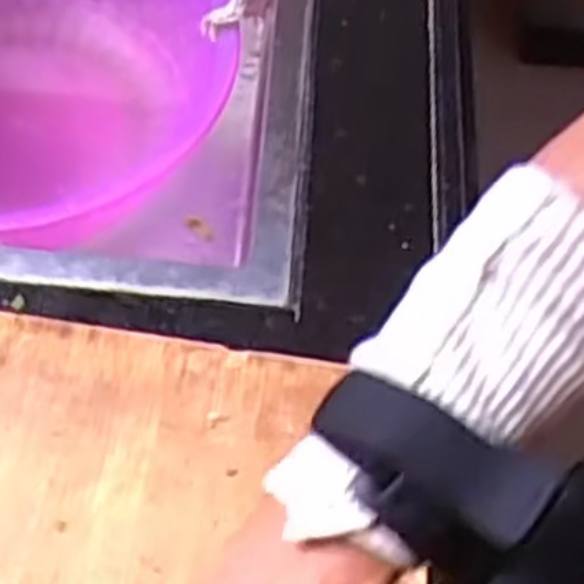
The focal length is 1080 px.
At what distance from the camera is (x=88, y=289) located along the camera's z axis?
0.57 m

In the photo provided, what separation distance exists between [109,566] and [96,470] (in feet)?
0.15

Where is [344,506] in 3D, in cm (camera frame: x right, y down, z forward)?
(1.4, 5.9, 30.1)

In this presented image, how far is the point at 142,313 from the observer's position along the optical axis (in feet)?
1.80

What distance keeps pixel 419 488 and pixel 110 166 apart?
0.66 m

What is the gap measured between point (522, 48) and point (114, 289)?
129.7 centimetres

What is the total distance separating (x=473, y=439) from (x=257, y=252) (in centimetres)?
30.1

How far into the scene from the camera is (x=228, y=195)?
2.836ft

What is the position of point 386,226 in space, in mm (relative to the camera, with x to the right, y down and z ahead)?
(51, -36, 591)

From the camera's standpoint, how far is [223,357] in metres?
0.52

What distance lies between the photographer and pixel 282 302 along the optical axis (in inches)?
22.41

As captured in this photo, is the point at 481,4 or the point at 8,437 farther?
the point at 481,4

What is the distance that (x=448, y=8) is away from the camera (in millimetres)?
674

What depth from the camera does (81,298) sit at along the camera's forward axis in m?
0.56

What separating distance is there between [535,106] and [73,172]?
1.08m

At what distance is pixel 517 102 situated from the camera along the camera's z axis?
179.1cm

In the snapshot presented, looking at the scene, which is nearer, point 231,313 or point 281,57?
point 231,313

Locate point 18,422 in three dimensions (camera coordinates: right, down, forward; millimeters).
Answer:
(-126, 60, 494)

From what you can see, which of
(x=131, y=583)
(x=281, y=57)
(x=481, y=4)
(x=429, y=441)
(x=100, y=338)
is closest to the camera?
(x=429, y=441)

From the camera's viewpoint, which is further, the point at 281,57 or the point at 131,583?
the point at 281,57

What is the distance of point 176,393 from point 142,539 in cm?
7.1

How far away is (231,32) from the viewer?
787 mm

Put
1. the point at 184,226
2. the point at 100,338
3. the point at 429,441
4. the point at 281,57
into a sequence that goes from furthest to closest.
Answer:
the point at 184,226 > the point at 281,57 > the point at 100,338 > the point at 429,441
